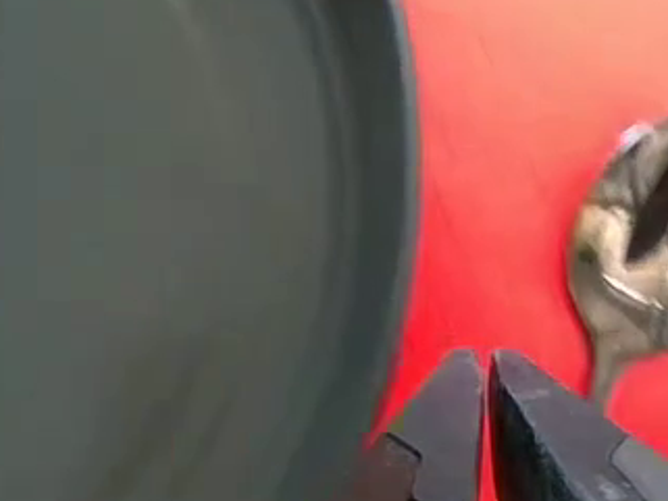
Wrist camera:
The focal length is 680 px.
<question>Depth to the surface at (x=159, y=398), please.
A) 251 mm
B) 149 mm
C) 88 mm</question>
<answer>B</answer>
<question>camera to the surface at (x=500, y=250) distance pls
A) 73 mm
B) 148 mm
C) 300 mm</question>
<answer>B</answer>
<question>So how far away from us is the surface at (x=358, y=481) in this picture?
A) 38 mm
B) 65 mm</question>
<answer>B</answer>
